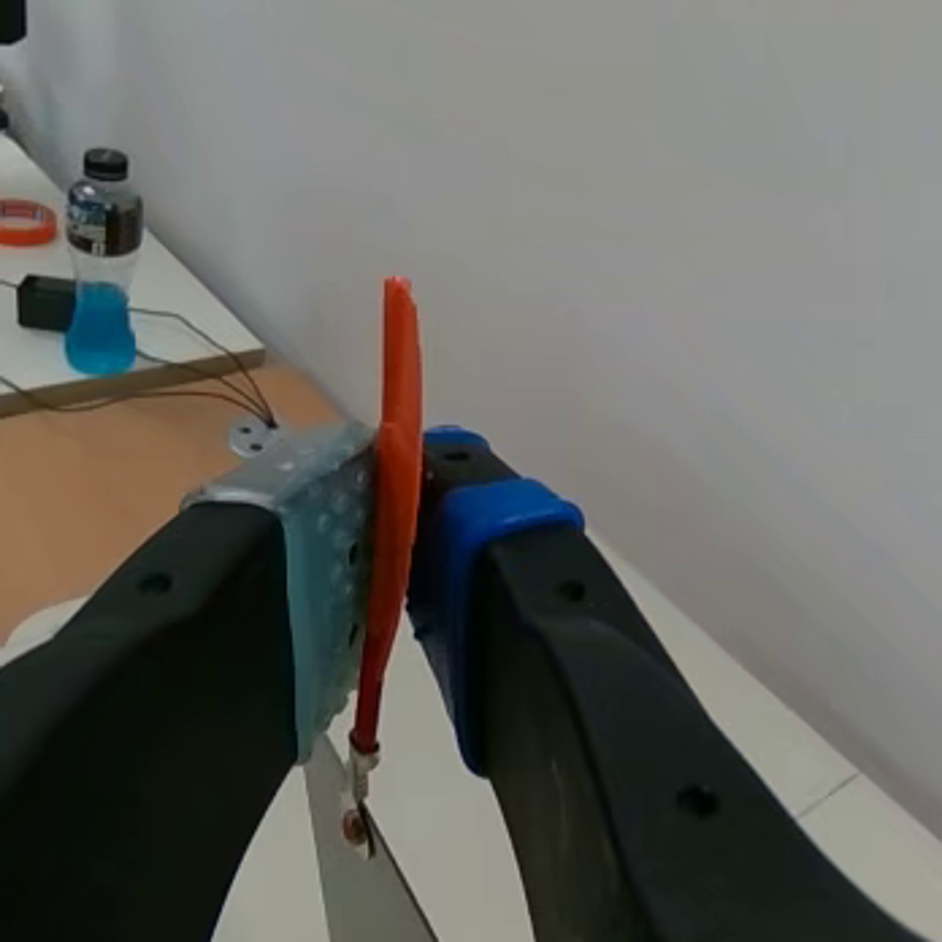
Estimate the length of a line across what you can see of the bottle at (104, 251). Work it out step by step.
True size: about 23.0 cm
Endpoints: (102, 375), (106, 150)
Size in pixels = sqrt((106 - 102)^2 + (375 - 150)^2) = 225 px
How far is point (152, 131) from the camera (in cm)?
130.3
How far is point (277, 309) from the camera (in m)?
1.189
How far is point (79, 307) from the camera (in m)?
1.065
